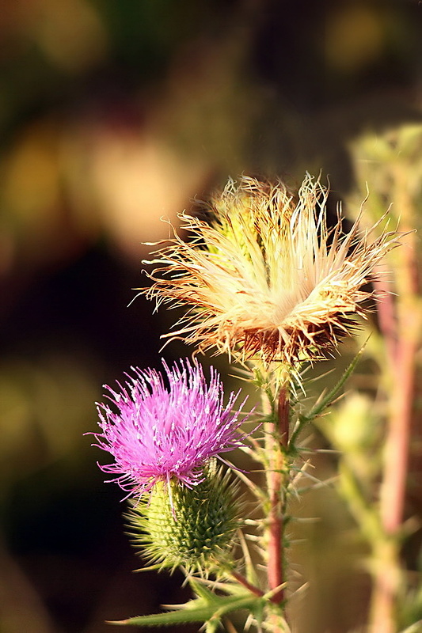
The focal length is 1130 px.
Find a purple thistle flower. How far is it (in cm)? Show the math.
Location: (167, 426)
Edge pixels: (99, 464), (238, 393)
Span in pixels = sqrt((238 - 99)**2 + (464 - 393)**2) = 156 px
Actual span ~ 3.6 cm
Depth = focal length * actual span / span in pixels = 1130 * 3.6 / 156 = 26.1 cm
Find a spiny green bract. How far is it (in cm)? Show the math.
Location: (188, 524)
Edge pixels: (134, 544), (239, 504)
Span in pixels = sqrt((239 - 134)**2 + (544 - 504)**2) = 112 px
Actual span ~ 2.7 cm
Depth = focal length * actual span / span in pixels = 1130 * 2.7 / 112 = 27.2 cm
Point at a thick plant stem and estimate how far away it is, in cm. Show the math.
Location: (276, 494)
Edge pixels: (275, 601), (281, 388)
Span in pixels = sqrt((281 - 275)**2 + (601 - 388)**2) = 213 px
Actual span ~ 4.7 cm
Depth = focal length * actual span / span in pixels = 1130 * 4.7 / 213 = 24.9 cm
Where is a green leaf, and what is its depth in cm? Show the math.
Location: (325, 399)
Edge pixels: (289, 447), (365, 343)
Span in pixels = sqrt((365 - 289)**2 + (447 - 343)**2) = 129 px
Actual span ~ 2.8 cm
Depth = focal length * actual span / span in pixels = 1130 * 2.8 / 129 = 24.5 cm
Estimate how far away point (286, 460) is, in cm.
24.4
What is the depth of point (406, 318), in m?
0.337
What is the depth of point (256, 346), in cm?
24.2
